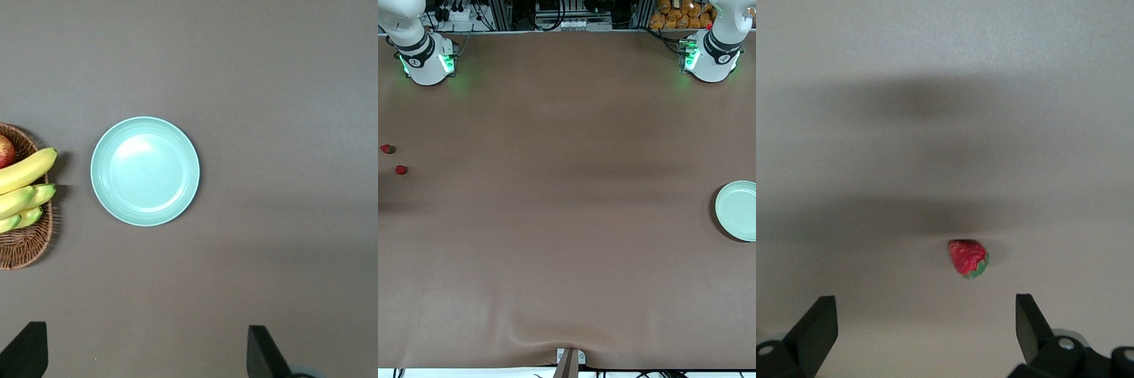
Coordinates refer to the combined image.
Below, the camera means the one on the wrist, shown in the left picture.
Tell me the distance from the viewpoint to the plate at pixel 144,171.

approximately 0.64 metres

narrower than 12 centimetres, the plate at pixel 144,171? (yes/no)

no

